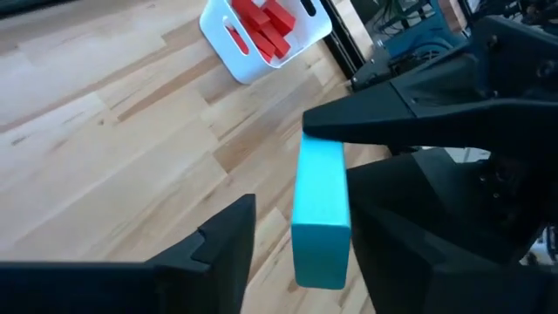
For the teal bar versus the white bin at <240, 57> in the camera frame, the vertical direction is down.
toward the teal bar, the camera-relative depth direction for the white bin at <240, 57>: closer
